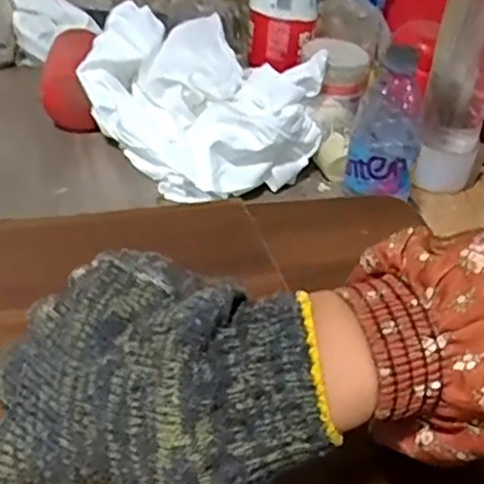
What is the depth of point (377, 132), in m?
0.595
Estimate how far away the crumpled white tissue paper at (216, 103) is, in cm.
73.9
